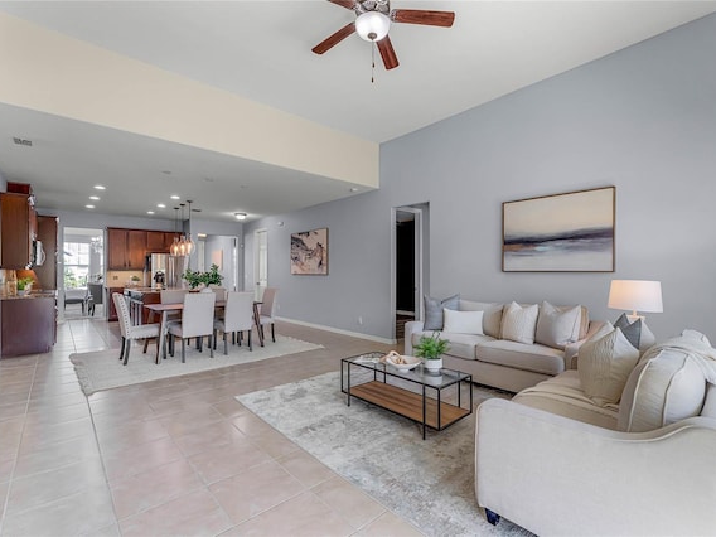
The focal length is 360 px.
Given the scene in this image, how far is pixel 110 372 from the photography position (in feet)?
13.8

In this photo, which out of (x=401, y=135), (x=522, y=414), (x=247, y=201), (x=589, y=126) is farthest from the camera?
(x=247, y=201)

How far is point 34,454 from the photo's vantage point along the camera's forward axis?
7.85 feet

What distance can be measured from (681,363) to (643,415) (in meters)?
0.27

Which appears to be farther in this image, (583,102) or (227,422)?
(583,102)

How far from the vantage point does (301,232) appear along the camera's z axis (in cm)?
801

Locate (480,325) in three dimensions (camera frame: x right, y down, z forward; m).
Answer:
(1.44, 0.67, 4.11)

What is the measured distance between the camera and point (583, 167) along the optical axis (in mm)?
3719

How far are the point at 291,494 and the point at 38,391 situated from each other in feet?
10.5

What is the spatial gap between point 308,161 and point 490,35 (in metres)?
2.78

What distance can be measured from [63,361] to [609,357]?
5.97m

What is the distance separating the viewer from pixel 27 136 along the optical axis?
3.84 m

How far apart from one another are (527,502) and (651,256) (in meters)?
2.91

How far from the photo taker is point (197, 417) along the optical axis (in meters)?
2.95

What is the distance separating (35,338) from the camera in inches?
203

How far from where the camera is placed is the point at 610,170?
3521mm

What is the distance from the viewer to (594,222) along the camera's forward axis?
3.61 m

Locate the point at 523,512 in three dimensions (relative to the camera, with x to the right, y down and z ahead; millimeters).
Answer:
(711, 1043, 1500)

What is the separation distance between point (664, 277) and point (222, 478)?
12.9ft

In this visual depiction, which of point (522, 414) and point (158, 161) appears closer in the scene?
point (522, 414)

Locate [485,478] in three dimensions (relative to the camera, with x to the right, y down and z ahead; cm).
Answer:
(59, 96, 162)

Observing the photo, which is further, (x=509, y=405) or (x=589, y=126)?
(x=589, y=126)

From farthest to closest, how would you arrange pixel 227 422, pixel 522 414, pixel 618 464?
pixel 227 422
pixel 522 414
pixel 618 464
